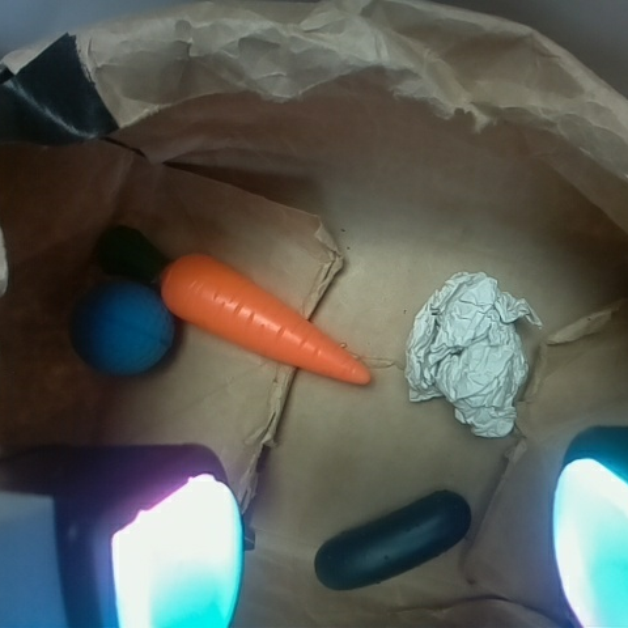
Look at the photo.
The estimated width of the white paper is 49 millimetres.
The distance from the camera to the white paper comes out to 161 millimetres.
